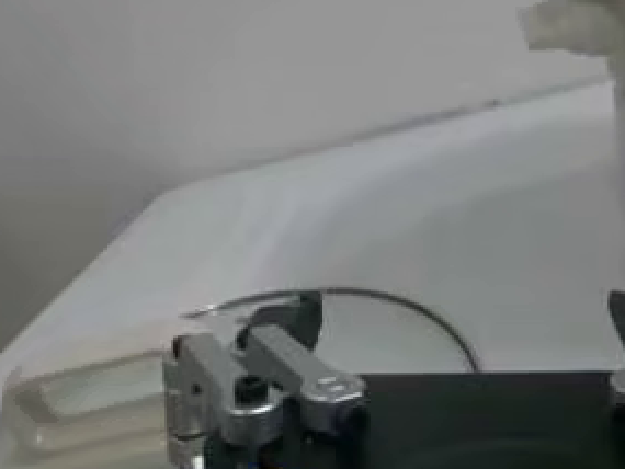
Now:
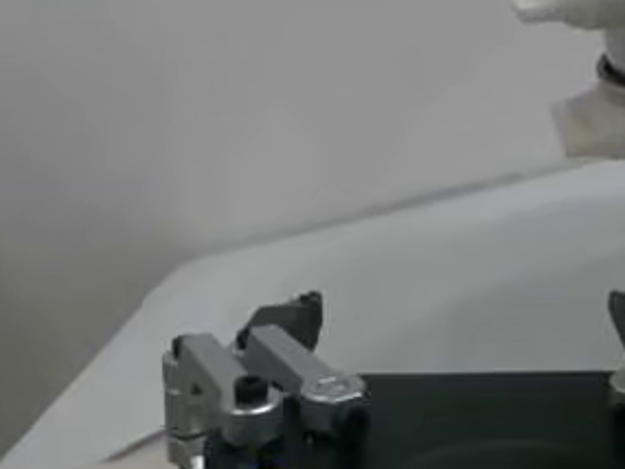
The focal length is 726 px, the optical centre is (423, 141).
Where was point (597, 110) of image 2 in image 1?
[562, 9]
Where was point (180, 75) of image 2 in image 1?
[156, 0]
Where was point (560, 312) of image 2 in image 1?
[527, 220]
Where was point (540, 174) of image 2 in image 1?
[516, 102]
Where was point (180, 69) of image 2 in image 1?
out of view
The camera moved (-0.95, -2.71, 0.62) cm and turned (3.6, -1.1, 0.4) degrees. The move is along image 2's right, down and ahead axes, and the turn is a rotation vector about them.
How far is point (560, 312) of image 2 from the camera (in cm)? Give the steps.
Match in image 1: (527, 220)
Lens distortion: small
Corrected for the turn = (527, 220) rotated by (-3.6, 1.1, -0.4) degrees = (543, 266)
Shift in y = 266 - 312 = -46 px
Pixels from centre = 266 - 141 = 125 px
Depth = (focal length * move down - pixels from centre * move ahead) / shift = (726 * (-2.71) - 125 * 0.62) / (-46) = (-1967.46 - 77.5) / (-46) = -2044.96 / (-46) = 44.5 cm
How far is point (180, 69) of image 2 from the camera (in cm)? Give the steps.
Match in image 1: out of view, so can't triangulate
Depth by eye ~ 70.5 cm
